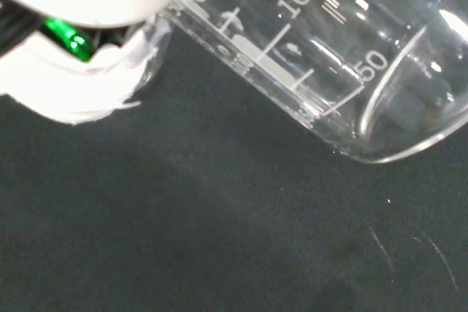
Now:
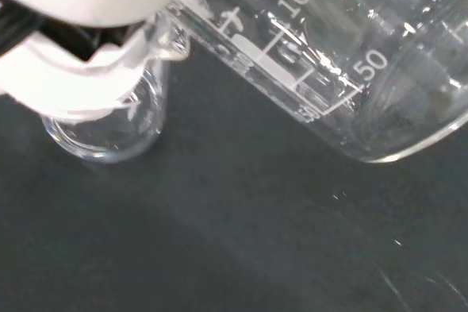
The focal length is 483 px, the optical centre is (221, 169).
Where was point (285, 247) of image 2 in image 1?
[282, 200]
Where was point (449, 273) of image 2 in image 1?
[433, 232]
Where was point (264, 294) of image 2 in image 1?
[258, 245]
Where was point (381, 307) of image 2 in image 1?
[367, 262]
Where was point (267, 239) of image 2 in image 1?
[264, 191]
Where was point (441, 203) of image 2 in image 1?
[433, 164]
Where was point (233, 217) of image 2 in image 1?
[232, 167]
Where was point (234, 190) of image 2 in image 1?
[234, 140]
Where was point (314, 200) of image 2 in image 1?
[313, 154]
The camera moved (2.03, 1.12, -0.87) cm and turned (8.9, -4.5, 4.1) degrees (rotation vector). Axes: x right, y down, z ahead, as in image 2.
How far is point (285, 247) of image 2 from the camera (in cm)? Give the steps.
Same point in image 1: (282, 200)
Lens distortion: small
Without the rotation = (282, 200) rotated by (-8.9, 4.5, -4.1) degrees = (328, 272)
Parallax in x = 328 - 285 = 43 px
Pixels from centre = 328 - 221 = 107 px
Depth = (focal length × move right - pixels from centre × move ahead) / parallax = (483 × 2.03 - 107 × (-0.87)) / 43 = (980.49 - (-93.09)) / 43 = 1073.58 / 43 = 25.0 cm
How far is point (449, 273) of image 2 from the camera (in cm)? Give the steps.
Same point in image 1: (433, 232)
Lens distortion: small
Without the rotation = (433, 232) rotated by (-8.9, 4.5, -4.1) degrees = (495, 297)
Parallax in x = 495 - 449 = 46 px
Pixels from centre = 495 - 221 = 274 px
Depth = (focal length × move right - pixels from centre × move ahead) / parallax = (483 × 2.03 - 274 × (-0.87)) / 46 = (980.49 - (-238.38)) / 46 = 1218.87 / 46 = 26.5 cm
